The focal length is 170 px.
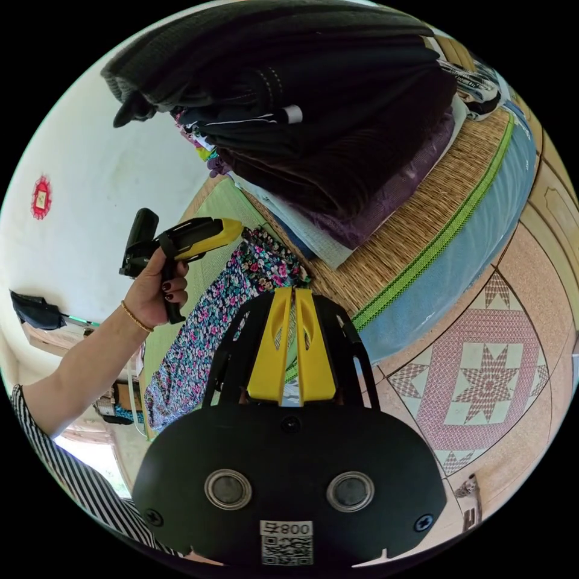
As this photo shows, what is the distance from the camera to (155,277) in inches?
6.01

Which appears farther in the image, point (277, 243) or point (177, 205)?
point (177, 205)

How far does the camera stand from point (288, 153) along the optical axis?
76mm

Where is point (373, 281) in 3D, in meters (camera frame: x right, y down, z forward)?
(0.063, -0.010, 0.124)

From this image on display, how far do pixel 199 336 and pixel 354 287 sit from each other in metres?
0.267

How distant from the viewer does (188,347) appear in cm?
28.8

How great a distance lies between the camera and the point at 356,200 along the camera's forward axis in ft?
0.235

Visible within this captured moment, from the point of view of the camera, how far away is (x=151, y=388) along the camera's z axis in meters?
0.435

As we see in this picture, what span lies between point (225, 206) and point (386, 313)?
39.7cm

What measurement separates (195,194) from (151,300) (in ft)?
2.251

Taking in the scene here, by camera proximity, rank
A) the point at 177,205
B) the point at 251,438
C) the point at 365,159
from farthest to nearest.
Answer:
the point at 177,205 > the point at 365,159 > the point at 251,438

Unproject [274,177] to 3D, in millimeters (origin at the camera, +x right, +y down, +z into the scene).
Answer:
(-16, -100, 125)

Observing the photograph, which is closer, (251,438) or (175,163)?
(251,438)

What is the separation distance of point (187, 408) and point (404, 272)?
14.81 inches

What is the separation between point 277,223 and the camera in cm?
21.9

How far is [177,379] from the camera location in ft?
0.990

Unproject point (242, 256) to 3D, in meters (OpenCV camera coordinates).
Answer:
(-0.070, -0.054, 0.229)

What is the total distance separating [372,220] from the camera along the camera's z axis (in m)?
0.099

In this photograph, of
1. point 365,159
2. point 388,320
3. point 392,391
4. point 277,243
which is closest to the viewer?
point 365,159

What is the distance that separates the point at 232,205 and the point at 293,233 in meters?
0.244

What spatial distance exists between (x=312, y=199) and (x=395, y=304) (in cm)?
9.8

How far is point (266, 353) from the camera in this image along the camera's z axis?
0.073 meters

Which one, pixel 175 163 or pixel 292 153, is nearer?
pixel 292 153
